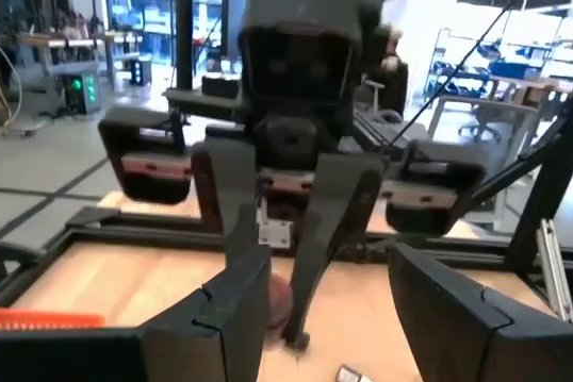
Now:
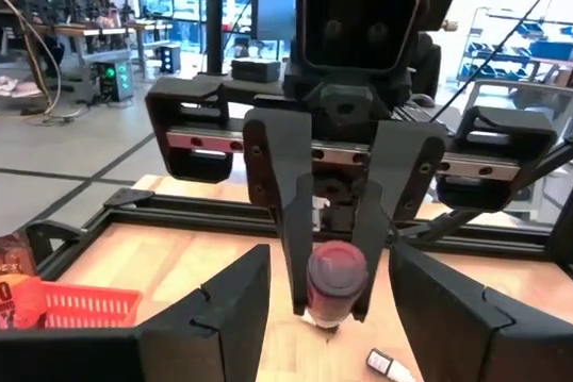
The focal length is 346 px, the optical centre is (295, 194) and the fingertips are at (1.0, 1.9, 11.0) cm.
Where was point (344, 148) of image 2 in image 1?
[293, 176]
